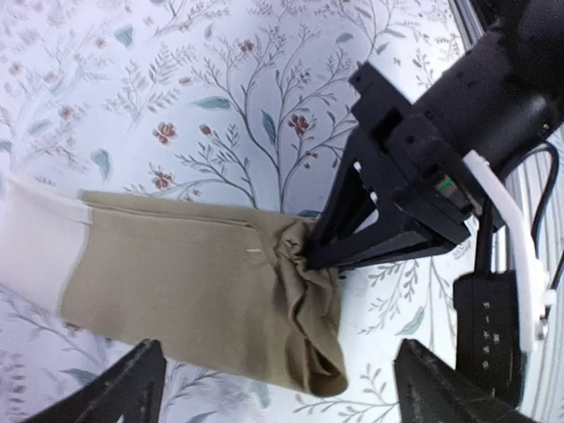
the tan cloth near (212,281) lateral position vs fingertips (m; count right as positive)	-0.04
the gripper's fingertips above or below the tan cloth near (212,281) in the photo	below
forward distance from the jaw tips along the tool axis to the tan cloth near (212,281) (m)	0.07
